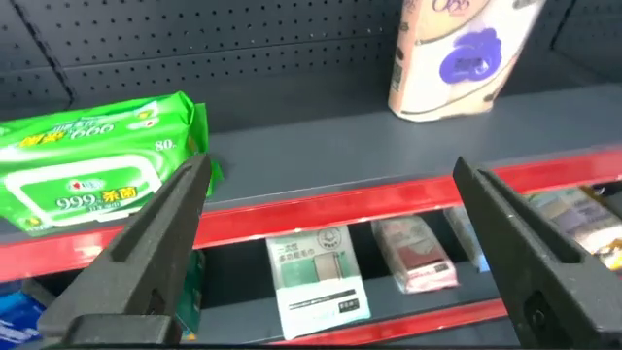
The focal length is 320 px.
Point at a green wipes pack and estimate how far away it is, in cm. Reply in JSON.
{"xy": [89, 159], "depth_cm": 27.5}
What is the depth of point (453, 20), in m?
0.345
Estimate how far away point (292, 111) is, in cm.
47.0
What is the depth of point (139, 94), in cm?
55.6
